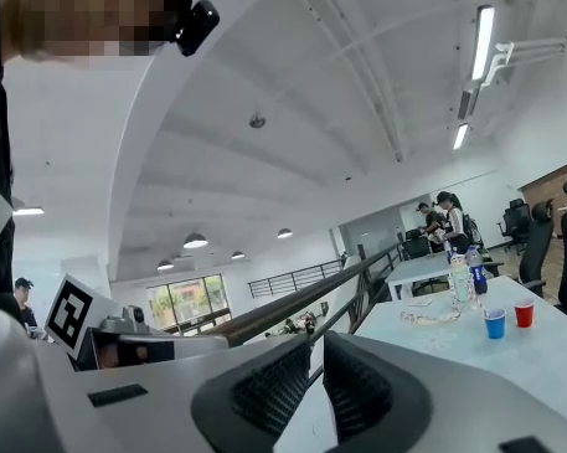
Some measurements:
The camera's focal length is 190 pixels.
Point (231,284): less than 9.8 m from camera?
yes
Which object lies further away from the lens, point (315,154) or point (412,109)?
point (315,154)
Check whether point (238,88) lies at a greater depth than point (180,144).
no
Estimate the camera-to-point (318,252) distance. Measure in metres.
about 6.34 m
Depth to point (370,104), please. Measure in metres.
about 2.75 m
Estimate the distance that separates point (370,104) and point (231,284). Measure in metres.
about 6.71 m
